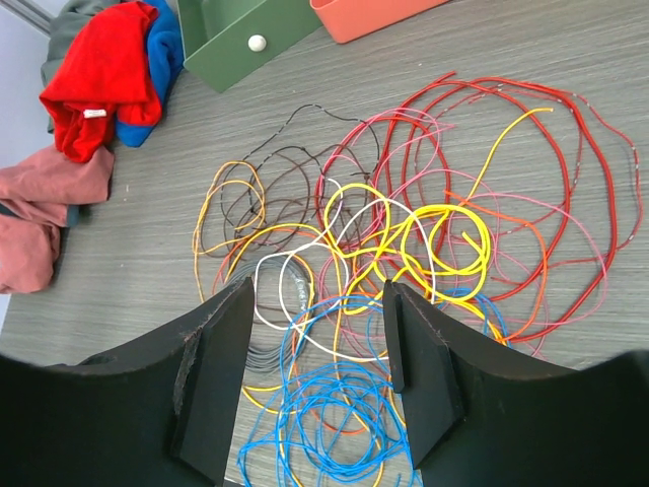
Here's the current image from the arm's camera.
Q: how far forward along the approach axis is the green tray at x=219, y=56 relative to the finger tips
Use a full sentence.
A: The forward distance from the fingertips along the gripper's pointing direction to the green tray at x=219, y=56 is 41.0 centimeters.
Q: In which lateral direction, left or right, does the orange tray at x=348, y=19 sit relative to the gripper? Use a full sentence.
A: Relative to the gripper, the orange tray at x=348, y=19 is on the right.
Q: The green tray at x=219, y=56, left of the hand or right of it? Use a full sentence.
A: Horizontally, the green tray at x=219, y=56 is offset from the gripper to the left.
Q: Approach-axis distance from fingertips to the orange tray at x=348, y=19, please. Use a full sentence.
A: Moving straight along its axis, the tool tip reaches the level of the orange tray at x=348, y=19 after 37.9 centimeters.
